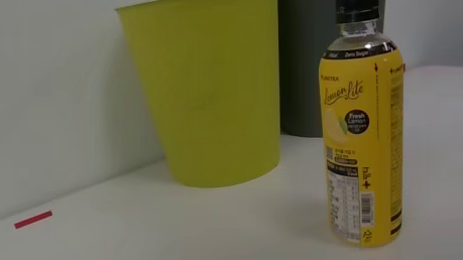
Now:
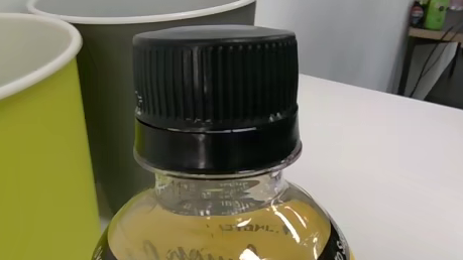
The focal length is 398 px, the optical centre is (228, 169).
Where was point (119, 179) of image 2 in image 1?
[291, 95]
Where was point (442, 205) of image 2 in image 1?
out of view
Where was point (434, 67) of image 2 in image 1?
out of view
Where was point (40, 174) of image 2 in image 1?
[259, 35]
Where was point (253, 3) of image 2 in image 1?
out of view
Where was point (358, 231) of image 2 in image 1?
out of view
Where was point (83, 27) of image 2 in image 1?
out of view
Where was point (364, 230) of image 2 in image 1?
out of view
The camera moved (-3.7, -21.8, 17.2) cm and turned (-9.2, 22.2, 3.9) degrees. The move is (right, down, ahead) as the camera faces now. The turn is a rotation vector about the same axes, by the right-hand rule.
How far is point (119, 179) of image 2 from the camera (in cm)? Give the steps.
Match in image 1: (291, 95)
Lens distortion: small
Without the rotation = (291, 95) rotated by (9.2, -22.2, -3.9) degrees = (126, 25)
Disparity in y = 25 − 179 = -154 px
Pixels from centre = 25 − 169 = -144 px
Depth = (focal length × move down − pixels from centre × move ahead) / disparity = (398 × (-21.8) − (-144) × 17.2) / (-154) = (-8676.4 − (-2476.8)) / (-154) = -6199.6 / (-154) = 40.3 cm
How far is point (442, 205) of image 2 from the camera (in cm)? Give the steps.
Match in image 1: out of view, so can't triangulate
Depth ≈ 45.4 cm
